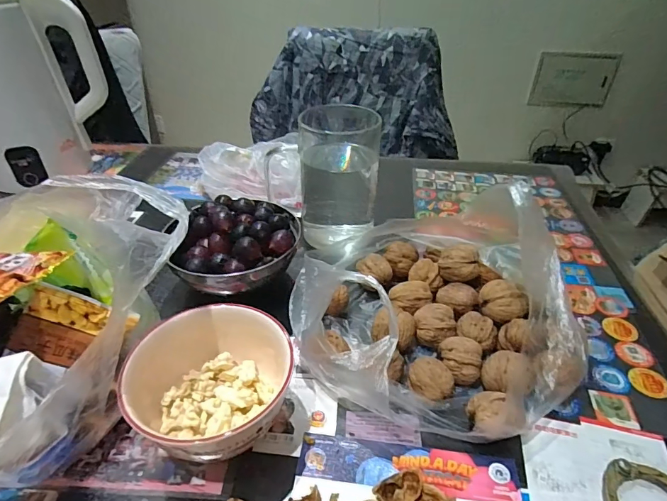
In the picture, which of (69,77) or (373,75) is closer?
(69,77)

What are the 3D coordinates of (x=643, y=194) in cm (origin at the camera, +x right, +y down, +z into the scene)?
(152.4, -27.3, 202.2)

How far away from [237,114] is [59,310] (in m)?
1.89

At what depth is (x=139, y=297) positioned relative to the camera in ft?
1.16

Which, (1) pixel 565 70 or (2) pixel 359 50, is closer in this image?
(2) pixel 359 50

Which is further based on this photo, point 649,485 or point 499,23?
point 499,23

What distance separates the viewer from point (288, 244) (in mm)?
412

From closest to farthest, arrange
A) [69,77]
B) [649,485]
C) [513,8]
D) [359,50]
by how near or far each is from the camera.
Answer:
[649,485]
[69,77]
[359,50]
[513,8]

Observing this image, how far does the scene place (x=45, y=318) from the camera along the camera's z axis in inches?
11.08

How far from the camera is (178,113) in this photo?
189.9 cm

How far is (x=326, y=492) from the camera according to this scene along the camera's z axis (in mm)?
278

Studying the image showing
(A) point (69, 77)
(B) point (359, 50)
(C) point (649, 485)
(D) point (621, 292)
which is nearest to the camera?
(C) point (649, 485)

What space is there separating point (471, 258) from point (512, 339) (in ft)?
0.27

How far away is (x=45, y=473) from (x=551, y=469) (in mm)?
332

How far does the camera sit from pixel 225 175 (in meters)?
0.53

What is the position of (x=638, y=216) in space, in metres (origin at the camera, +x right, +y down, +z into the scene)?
(1.516, -0.171, 2.049)

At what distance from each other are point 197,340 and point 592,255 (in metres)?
0.46

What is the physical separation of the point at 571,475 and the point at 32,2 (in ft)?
2.52

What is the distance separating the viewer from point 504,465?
0.30 meters

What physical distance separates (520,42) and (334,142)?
2064 millimetres

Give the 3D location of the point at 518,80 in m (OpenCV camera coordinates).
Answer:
(0.965, -0.885, 2.147)

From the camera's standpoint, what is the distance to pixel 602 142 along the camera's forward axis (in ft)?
6.29

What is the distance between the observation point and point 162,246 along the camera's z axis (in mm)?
277
